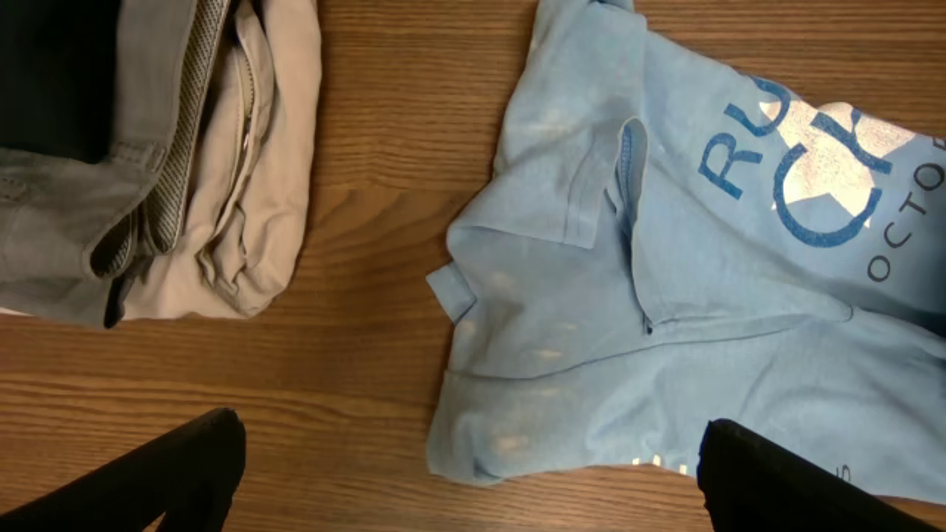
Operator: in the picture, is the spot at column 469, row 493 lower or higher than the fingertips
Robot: The spot at column 469, row 493 is lower in the picture.
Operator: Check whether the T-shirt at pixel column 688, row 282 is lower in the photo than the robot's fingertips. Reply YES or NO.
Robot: NO.
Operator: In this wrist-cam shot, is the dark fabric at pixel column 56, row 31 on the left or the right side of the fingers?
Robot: Should be left.
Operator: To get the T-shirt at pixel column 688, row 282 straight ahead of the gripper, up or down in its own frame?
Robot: To aim directly at the T-shirt at pixel column 688, row 282, the end effector must shift, in its own frame, down.
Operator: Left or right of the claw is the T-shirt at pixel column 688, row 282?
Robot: Right.
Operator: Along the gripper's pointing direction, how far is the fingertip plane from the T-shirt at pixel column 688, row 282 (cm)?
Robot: 15.3 centimeters in the pointing direction.
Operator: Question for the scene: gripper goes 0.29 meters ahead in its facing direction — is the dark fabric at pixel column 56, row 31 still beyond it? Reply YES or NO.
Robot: NO
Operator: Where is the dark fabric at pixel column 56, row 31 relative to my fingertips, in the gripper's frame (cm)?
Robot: Move 14.7 centimeters to the left, 7.3 centimeters up and 11.6 centimeters forward.
